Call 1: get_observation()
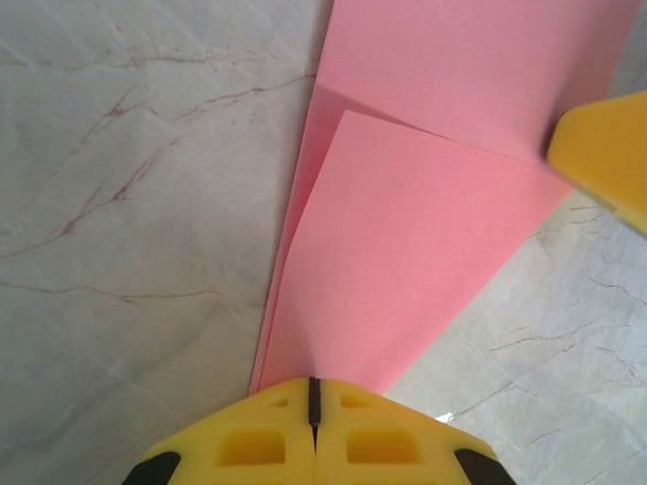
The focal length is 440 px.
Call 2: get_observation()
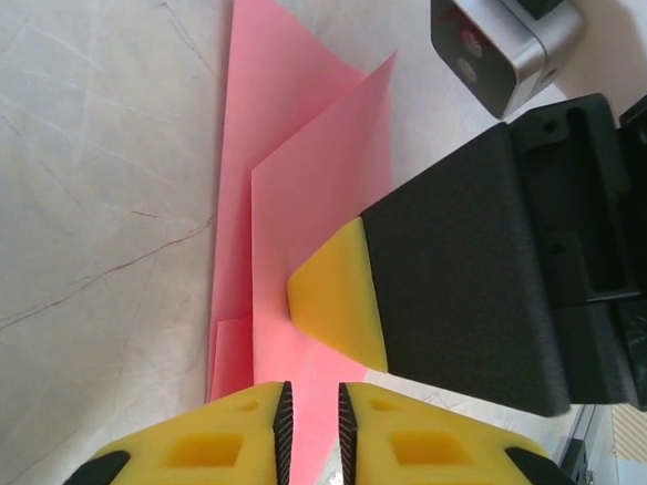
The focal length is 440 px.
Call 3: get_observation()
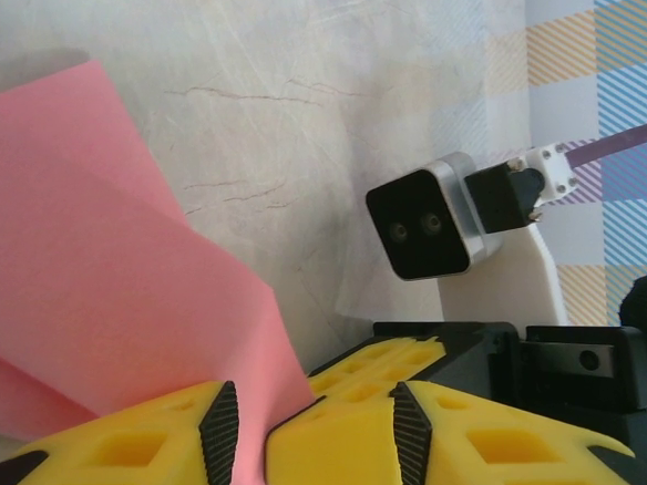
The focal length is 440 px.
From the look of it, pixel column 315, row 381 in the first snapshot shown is 8.7 centimetres from the camera.
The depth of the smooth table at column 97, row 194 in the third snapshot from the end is 6.3 centimetres.
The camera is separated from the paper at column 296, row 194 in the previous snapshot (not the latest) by 14.7 centimetres.
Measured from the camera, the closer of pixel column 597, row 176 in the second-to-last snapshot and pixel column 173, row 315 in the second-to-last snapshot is pixel column 597, row 176 in the second-to-last snapshot.
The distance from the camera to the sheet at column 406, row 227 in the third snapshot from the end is 9.7 centimetres.
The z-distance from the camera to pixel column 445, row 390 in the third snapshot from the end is 12.1 centimetres.
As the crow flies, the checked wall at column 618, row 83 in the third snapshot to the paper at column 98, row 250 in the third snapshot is 66.6 centimetres.
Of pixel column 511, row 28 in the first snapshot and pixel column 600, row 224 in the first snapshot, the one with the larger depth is pixel column 600, row 224 in the first snapshot.
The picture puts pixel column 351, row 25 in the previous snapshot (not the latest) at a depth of 17.7 centimetres.
